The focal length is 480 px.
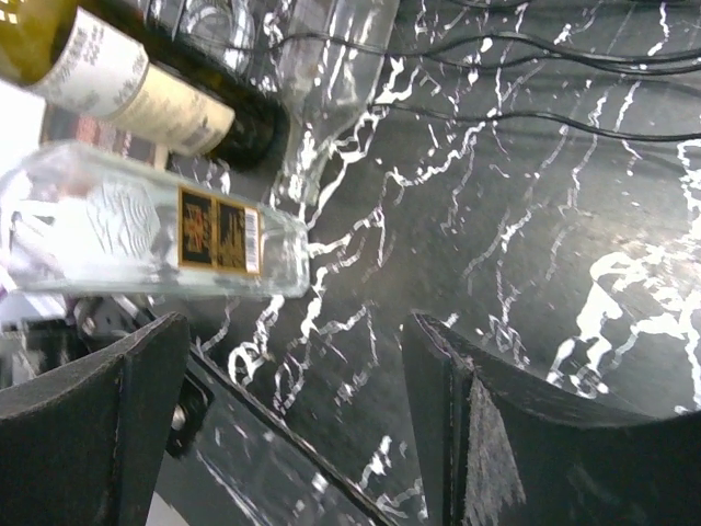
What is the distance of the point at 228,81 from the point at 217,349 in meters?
0.21

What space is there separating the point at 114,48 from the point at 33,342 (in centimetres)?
20.9

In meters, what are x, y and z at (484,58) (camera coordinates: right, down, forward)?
(0.087, -0.134, 0.317)

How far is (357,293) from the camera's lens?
13.49 inches

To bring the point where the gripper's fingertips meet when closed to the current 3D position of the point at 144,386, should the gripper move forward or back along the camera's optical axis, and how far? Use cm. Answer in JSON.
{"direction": "back", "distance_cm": 3.9}

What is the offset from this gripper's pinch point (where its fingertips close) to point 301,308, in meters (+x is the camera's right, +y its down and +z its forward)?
(-0.020, 0.016, 0.214)

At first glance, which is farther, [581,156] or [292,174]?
[292,174]

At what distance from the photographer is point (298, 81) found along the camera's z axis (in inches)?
12.38

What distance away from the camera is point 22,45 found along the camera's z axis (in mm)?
228

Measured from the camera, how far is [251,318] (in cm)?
38.3

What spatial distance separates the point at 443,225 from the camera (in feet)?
1.05

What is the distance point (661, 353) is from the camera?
25.9cm

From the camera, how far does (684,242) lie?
259mm

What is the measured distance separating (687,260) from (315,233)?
229 mm

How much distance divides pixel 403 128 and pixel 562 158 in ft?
0.35

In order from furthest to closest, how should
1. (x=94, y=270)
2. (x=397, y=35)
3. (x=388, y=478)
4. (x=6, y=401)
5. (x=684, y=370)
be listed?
(x=397, y=35), (x=388, y=478), (x=684, y=370), (x=94, y=270), (x=6, y=401)

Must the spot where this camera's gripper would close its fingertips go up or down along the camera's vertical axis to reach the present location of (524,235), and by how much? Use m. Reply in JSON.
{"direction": "up", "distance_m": 0.036}

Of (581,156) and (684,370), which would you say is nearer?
(684,370)

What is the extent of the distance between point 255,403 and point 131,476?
28.4 centimetres

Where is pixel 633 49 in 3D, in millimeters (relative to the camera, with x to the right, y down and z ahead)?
(160, -121, 278)

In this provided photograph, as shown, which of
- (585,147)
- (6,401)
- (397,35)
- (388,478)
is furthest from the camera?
(397,35)

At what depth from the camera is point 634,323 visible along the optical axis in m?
0.27

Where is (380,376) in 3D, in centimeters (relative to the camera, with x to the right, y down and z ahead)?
(2.0, 7.8, 32.8)

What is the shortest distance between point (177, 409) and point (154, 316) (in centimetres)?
9.4

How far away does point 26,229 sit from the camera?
0.18 m

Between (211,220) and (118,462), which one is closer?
(118,462)

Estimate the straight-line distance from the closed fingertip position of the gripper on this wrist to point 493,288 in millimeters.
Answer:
185
